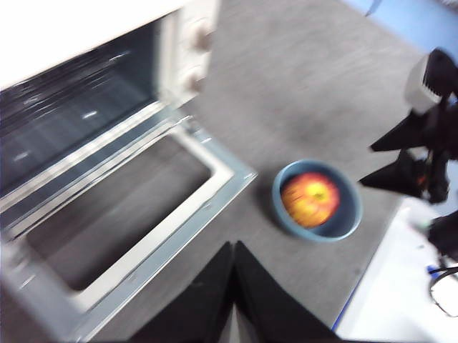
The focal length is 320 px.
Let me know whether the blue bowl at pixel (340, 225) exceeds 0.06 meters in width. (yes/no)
yes
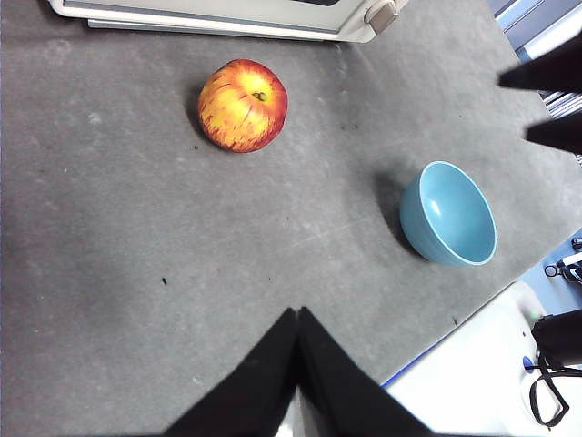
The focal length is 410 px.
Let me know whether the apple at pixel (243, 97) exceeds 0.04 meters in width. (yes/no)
yes
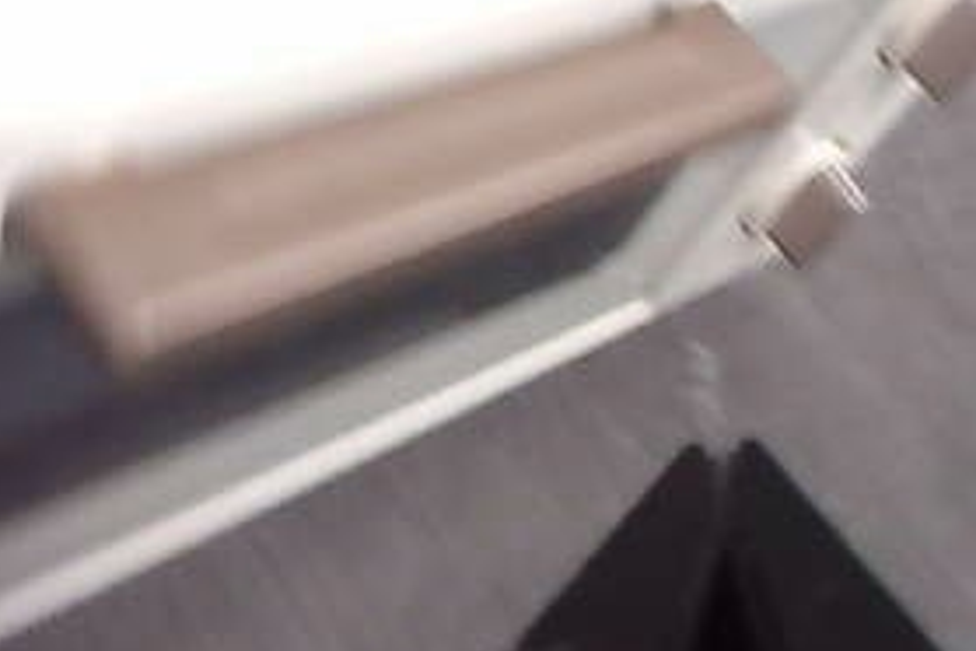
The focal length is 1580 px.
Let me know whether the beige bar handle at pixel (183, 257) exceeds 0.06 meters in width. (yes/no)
no
